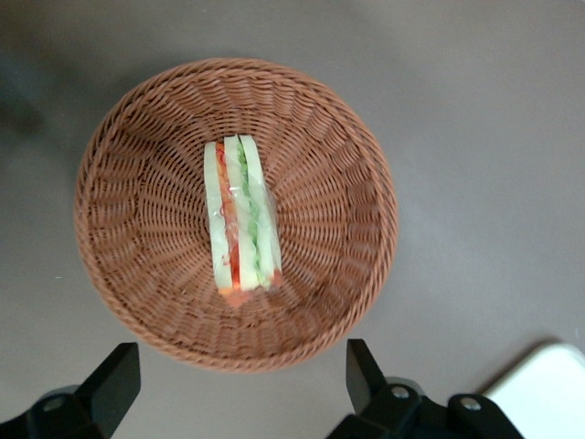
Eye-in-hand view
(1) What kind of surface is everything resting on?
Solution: Everything rests on a plain, smooth grey surface.
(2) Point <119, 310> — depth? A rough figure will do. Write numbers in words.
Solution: Three hundred forty millimetres
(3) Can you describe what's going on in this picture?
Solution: A round, reddish-brown woven basket is seen from above on a grey surface, with a wrapped sandwich of white bread and red and green filling lying inside it. Two black gripper fingers reach in from the bottom edge, and part of a white object with a rounded corner shows at the lower right.
